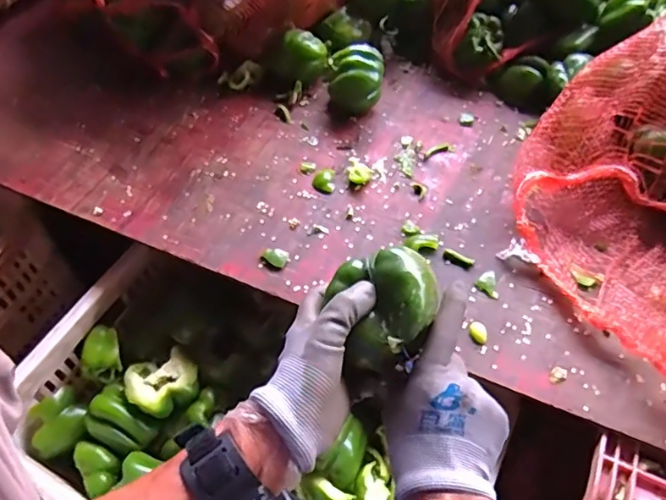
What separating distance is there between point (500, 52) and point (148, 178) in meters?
0.534

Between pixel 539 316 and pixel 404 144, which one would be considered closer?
pixel 539 316

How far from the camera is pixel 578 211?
0.661 m

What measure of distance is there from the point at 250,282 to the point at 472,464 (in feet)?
1.061

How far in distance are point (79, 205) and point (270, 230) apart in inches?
9.35

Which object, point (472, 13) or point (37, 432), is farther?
point (472, 13)

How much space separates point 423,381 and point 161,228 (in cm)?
40.5

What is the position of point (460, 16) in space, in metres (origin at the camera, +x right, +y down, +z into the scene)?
(0.183, -0.334, 0.776)

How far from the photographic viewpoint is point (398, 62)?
85.4 centimetres

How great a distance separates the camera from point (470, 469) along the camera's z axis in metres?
0.372

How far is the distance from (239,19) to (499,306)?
1.660 feet

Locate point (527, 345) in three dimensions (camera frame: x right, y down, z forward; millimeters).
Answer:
(205, 101, 568)

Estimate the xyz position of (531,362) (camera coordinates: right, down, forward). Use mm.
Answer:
(205, 116, 556)

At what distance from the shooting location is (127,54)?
2.491 feet

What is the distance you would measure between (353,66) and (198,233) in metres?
0.309

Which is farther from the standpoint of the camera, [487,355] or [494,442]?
[487,355]

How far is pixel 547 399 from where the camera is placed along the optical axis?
53.4 cm

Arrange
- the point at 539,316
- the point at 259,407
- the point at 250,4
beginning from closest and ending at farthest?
the point at 259,407 < the point at 539,316 < the point at 250,4

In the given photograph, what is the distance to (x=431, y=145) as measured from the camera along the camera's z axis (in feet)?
2.439

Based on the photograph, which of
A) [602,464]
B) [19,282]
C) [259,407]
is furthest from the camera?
[19,282]

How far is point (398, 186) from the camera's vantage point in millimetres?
699

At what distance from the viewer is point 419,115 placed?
30.55 inches

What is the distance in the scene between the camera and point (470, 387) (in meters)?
0.387
